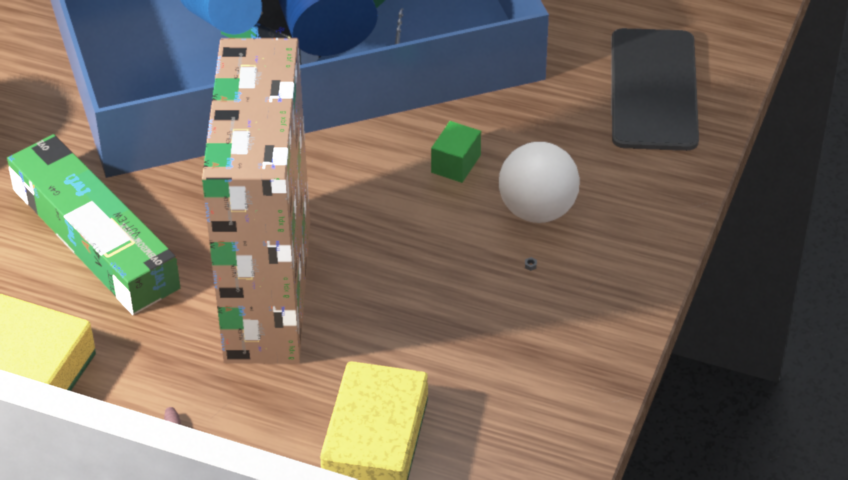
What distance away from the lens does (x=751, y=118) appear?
1.772 m

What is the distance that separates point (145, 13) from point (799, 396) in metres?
1.160

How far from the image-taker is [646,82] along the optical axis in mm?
1793

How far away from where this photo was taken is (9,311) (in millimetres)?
1567

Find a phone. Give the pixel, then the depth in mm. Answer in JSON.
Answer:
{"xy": [654, 89], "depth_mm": 1787}

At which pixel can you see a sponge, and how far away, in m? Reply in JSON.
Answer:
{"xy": [376, 422], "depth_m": 1.495}

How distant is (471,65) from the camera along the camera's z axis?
176.8cm

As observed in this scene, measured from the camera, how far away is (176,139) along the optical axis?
1720 mm

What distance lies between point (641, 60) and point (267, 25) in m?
0.336

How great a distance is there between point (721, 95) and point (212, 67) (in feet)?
1.495

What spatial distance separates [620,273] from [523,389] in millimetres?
148

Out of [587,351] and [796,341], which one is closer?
[587,351]

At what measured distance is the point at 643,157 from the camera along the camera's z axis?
5.702 ft

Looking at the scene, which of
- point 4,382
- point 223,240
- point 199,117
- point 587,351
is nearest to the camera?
point 4,382

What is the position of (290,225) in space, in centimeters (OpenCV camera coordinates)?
(-9.8, -1.1, 148.1)

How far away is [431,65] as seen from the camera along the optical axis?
5.752 feet

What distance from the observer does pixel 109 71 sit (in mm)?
1816

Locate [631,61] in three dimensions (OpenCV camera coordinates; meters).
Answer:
(0.186, -0.160, 1.813)

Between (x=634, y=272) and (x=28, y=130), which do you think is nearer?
(x=634, y=272)
